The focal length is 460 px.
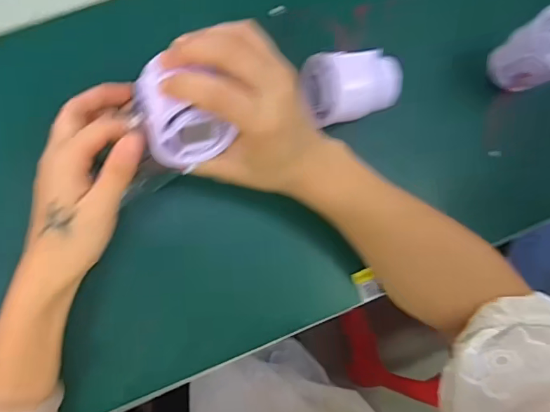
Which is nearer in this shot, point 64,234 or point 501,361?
point 64,234

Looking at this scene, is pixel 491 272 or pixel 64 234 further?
pixel 491 272

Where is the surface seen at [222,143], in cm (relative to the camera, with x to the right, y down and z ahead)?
(-3.5, -3.8, 28.7)

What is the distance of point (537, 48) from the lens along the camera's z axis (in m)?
0.401

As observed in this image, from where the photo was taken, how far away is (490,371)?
1.059ft

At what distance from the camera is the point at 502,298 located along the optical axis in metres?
0.357

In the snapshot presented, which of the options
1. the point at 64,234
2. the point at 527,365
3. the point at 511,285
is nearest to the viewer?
the point at 64,234

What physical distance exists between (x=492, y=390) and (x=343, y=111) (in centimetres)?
20.7

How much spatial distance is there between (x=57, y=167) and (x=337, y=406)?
36.6 cm

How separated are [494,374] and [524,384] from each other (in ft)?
0.061

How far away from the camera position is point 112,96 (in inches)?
11.84

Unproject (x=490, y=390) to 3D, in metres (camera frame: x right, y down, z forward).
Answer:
(0.130, 0.116, 0.311)

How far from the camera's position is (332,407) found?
0.472 m

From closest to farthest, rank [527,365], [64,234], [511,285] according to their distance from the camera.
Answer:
[64,234], [527,365], [511,285]

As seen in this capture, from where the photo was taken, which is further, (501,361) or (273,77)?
(501,361)

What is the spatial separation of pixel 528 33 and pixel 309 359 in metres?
0.385

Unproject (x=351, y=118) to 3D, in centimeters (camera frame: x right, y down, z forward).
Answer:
(5.1, -6.3, 36.2)

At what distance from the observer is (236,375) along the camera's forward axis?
47.4 centimetres

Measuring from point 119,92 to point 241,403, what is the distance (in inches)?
12.66

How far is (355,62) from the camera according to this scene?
35.8 cm

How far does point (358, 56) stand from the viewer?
0.363m

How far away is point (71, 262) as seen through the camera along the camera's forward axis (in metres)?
0.255

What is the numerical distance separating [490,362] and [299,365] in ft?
0.856
